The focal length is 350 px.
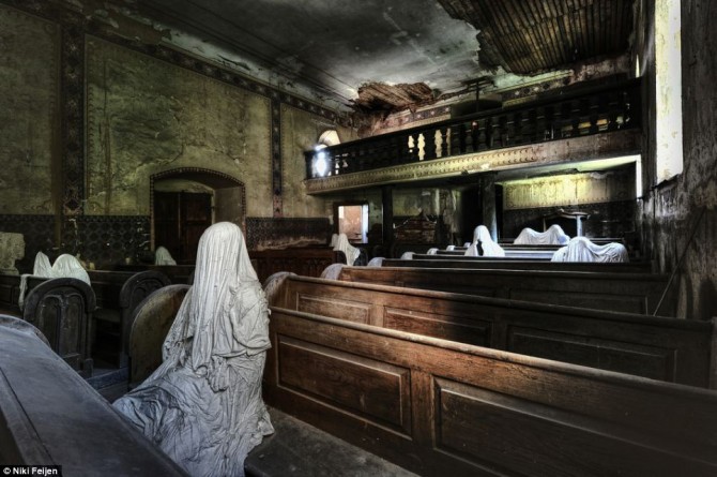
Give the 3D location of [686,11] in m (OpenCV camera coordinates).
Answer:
(2.29, -1.59, 2.47)

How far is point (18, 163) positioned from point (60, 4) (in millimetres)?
3183

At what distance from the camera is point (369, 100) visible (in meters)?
12.8

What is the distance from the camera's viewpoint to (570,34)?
863 centimetres

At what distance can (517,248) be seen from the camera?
917 cm

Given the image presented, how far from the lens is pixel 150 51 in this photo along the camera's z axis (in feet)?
26.5

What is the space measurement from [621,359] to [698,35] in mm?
2087

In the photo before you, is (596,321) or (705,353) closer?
(705,353)

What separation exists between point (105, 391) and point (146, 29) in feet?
25.9

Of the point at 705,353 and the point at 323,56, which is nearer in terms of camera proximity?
the point at 705,353

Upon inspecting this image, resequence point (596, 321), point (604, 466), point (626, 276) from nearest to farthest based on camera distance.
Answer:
point (604, 466) → point (596, 321) → point (626, 276)

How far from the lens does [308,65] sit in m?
10.5

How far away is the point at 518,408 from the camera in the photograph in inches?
64.1

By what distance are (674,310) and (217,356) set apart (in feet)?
11.8

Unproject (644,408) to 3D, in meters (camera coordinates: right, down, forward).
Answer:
(1.08, 0.64, 1.33)

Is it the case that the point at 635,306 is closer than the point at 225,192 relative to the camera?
Yes

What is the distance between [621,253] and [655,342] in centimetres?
429

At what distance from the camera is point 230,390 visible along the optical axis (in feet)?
7.54

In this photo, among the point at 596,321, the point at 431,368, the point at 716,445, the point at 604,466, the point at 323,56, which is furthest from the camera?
the point at 323,56

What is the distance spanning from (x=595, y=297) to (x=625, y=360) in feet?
4.51

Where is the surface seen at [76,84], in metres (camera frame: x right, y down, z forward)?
(-5.54, -3.03, 6.95)

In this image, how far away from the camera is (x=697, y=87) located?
7.29 ft

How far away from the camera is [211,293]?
89.5 inches
